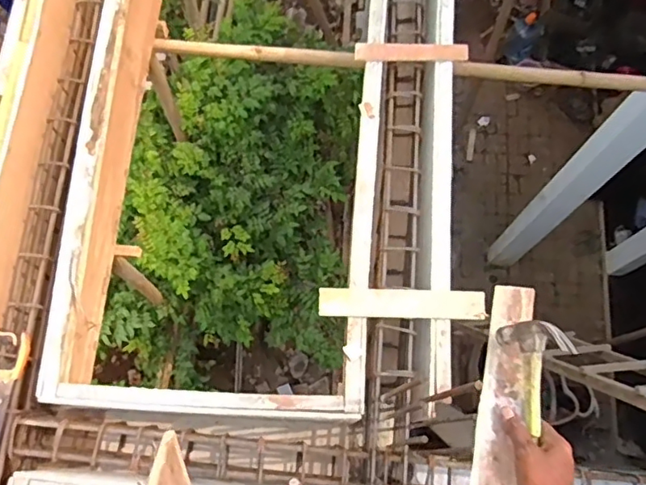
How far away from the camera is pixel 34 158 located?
169.5 cm

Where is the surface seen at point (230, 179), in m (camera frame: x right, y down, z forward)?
(-0.463, -0.312, 2.845)

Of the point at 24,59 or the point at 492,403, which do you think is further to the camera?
the point at 24,59

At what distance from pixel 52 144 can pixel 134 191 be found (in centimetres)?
90.3

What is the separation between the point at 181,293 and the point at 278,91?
1120 mm

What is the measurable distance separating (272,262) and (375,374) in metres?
1.414

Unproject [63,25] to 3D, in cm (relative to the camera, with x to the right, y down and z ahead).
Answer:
(-83.3, -69.1, 185.0)

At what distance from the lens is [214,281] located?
2.715m

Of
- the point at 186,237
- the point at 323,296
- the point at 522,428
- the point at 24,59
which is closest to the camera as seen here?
the point at 522,428

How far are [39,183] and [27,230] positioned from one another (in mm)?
149

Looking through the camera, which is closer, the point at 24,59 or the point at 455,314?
the point at 455,314

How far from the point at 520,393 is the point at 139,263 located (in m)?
2.116

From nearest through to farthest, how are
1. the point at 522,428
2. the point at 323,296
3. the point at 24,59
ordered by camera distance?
the point at 522,428
the point at 323,296
the point at 24,59

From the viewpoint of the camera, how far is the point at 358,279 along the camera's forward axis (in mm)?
1552

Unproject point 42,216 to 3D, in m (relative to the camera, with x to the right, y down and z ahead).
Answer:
(-0.848, -0.077, 1.696)

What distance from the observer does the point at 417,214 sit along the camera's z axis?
165.2 centimetres

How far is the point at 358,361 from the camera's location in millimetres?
1456

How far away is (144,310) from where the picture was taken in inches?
108.32

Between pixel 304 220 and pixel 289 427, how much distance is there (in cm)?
147.3

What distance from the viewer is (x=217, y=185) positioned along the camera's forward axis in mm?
2833

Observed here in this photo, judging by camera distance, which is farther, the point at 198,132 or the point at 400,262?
the point at 198,132

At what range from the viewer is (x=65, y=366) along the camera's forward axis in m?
1.461

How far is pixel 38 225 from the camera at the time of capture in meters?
1.680
